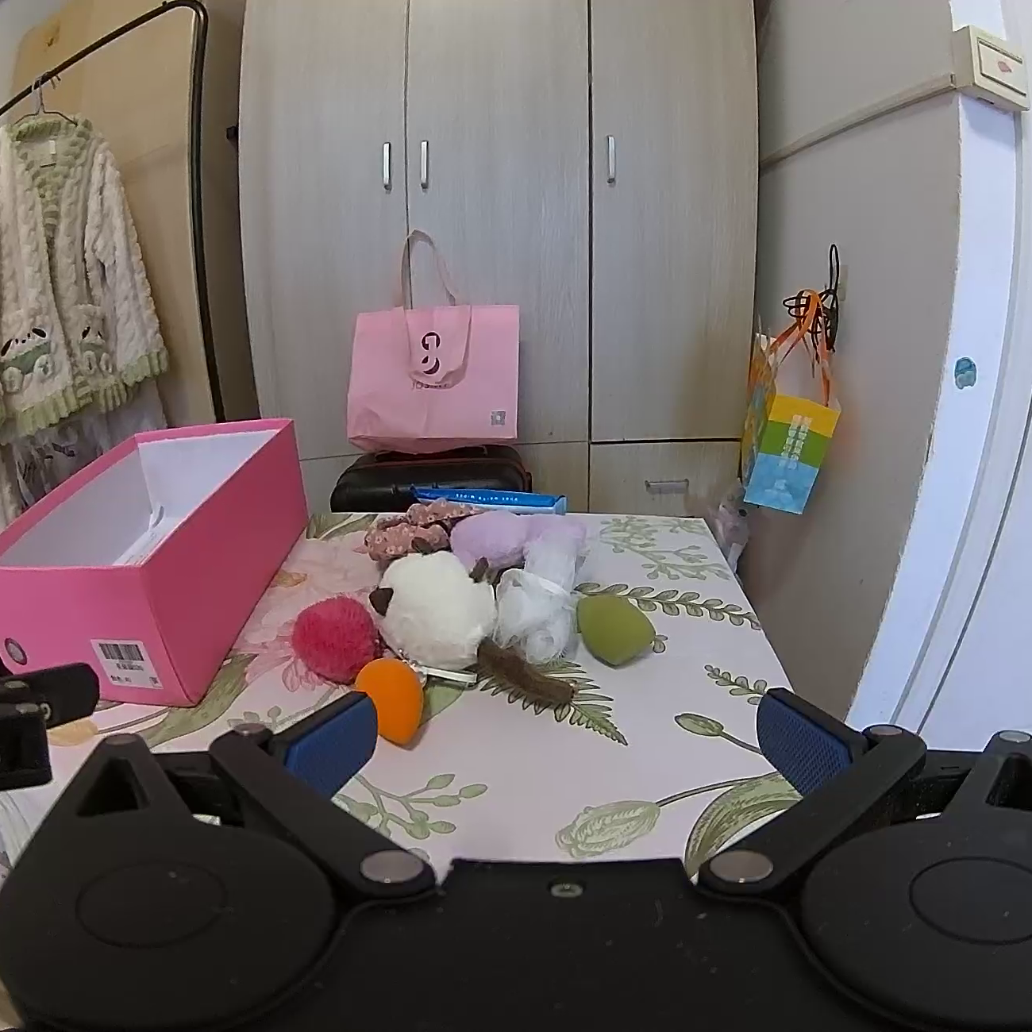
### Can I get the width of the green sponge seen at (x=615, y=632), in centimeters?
about 4.2 centimeters

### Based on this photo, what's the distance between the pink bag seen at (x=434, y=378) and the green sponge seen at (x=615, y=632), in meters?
about 0.777 meters

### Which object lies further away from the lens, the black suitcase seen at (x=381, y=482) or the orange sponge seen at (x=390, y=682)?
the black suitcase

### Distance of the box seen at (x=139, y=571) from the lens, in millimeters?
about 271 millimeters

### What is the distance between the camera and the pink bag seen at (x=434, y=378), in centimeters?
about 100.3 centimeters

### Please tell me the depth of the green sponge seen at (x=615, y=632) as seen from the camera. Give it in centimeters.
about 37.5 centimeters

